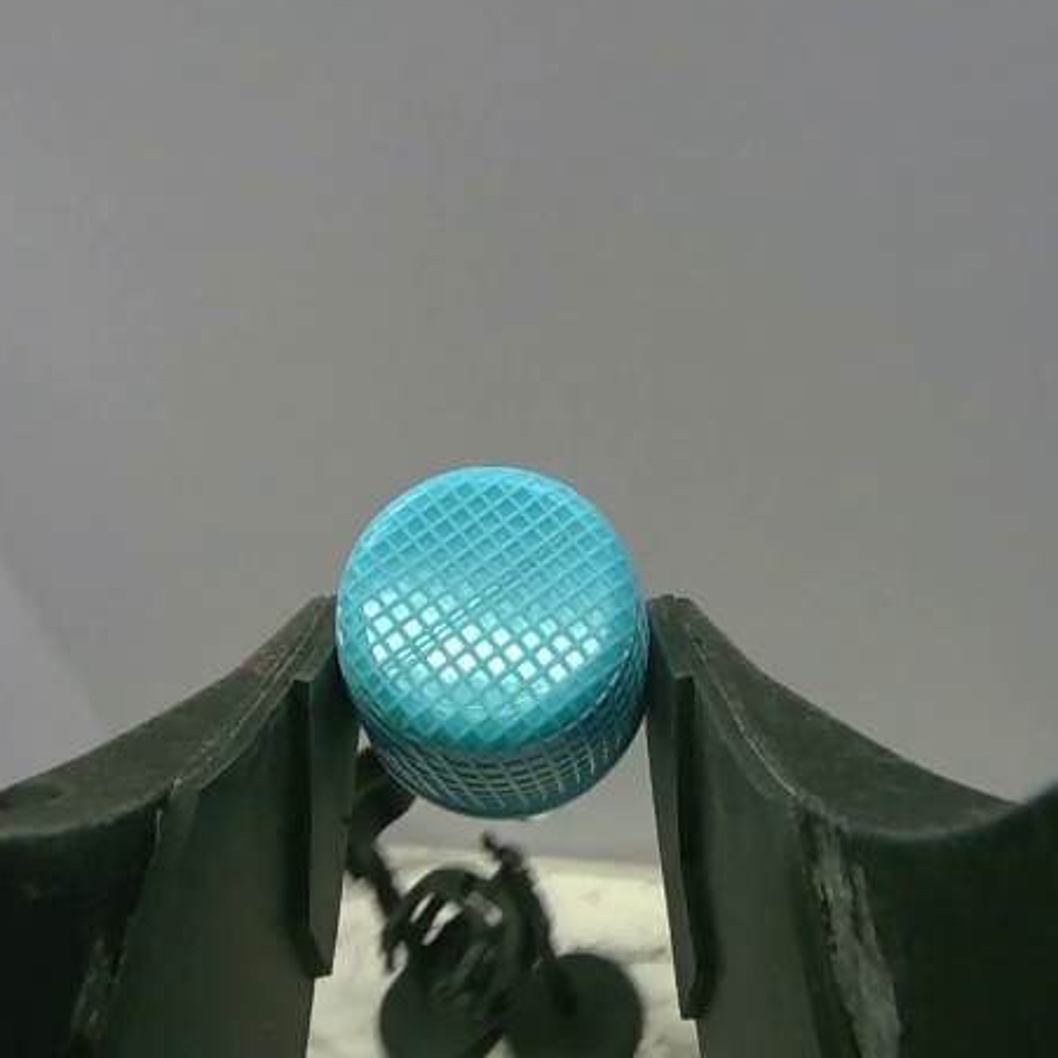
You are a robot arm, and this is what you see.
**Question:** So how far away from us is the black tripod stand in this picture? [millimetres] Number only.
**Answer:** 610

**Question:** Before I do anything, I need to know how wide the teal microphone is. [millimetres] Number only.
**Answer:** 41

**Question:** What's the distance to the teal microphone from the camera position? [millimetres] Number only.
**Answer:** 118

